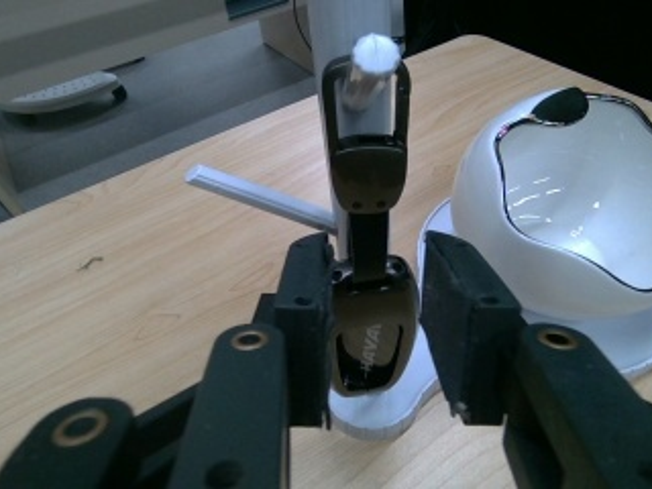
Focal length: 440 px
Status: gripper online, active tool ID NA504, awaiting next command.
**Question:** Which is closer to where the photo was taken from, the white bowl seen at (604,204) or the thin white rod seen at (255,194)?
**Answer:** The thin white rod.

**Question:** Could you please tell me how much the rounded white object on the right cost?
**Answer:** I'm sorry, but the photo can't tell me how much it cost.

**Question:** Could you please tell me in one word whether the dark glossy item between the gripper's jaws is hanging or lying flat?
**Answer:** Hanging

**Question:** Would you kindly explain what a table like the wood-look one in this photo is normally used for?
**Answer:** It is normally used as a flat surface for working at or putting things on.

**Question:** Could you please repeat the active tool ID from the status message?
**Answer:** The tool ID is NA504.

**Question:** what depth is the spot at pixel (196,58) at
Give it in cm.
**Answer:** 199.2cm.

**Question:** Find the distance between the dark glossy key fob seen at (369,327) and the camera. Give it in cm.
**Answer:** 15.7cm.

